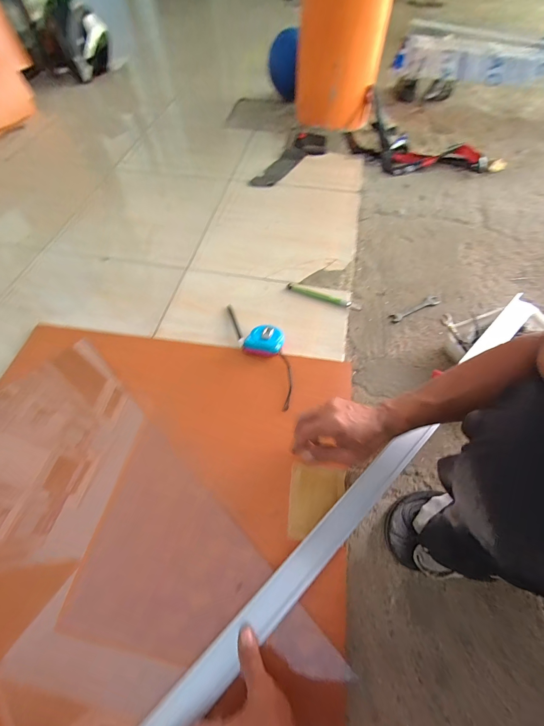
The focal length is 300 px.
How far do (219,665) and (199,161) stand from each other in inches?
49.02

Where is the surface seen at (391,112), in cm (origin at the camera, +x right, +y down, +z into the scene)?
(48.6, -101.8, 120.3)

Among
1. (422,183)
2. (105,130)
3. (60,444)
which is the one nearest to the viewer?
(422,183)

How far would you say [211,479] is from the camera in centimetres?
47.2

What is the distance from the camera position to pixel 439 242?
811 mm

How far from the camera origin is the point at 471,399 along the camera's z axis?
1.218 ft

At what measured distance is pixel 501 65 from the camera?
1.104 meters

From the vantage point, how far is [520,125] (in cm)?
120.6

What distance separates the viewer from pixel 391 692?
1.224 ft

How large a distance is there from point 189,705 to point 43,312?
73.1 centimetres

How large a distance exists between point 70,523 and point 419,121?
305.7 cm

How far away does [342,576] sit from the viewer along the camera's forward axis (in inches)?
16.66

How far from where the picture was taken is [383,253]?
0.779 m

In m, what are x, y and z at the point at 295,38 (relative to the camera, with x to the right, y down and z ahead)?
(0.077, -1.051, 0.959)

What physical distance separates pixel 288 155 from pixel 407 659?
1.265m

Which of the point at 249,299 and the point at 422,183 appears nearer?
the point at 249,299

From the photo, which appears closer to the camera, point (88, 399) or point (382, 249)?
point (382, 249)

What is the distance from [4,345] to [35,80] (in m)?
1.459

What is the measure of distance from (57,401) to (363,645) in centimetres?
208.9

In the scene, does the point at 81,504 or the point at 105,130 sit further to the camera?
the point at 81,504

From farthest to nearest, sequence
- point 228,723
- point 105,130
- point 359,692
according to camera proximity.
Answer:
1. point 105,130
2. point 359,692
3. point 228,723

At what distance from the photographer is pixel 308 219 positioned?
800 mm

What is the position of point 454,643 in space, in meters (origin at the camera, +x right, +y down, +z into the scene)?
(0.249, 0.381, 0.403)
